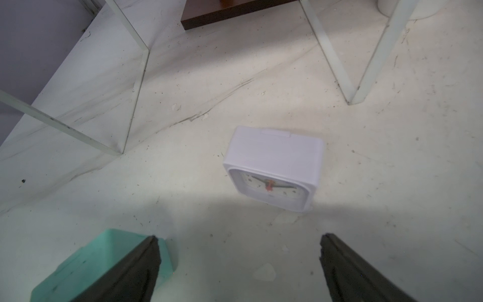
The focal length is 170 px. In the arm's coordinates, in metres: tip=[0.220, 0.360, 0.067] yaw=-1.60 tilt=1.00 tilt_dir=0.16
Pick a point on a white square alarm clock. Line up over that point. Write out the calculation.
White square alarm clock: pixel (272, 161)
Where the gripper would land: (257, 245)
Error right in the picture: about 0.022 m
Error up in the picture: about 0.042 m
Picture right, in the arm's axes = (cos(yaw), sin(yaw)) = (cos(-1.60), sin(-1.60)) = (-0.029, -1.000)
Picture up, in the arm's axes = (-sin(yaw), cos(yaw)) = (1.000, -0.029)
Move = error right * picture right + error up * picture up = 0.022 * (-0.029, -1.000) + 0.042 * (1.000, -0.029) = (0.041, -0.023) m
New position = tip + move = (0.220, 0.360) + (0.041, -0.023) = (0.261, 0.337) m
Distance to move = sqrt(0.041^2 + (-0.023)^2) = 0.047 m
Lined up already (within 0.02 m)? 0.047 >= 0.02, so no
